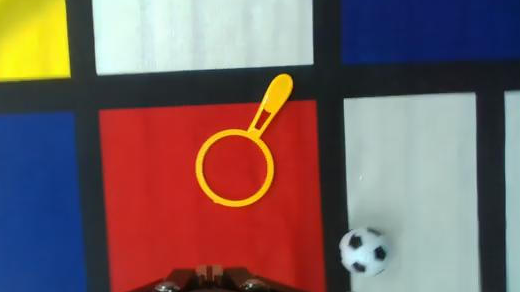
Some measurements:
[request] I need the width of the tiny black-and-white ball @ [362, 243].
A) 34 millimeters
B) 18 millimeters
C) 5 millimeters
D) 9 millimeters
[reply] A) 34 millimeters
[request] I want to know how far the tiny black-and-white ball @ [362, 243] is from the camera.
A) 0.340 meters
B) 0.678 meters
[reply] A) 0.340 meters
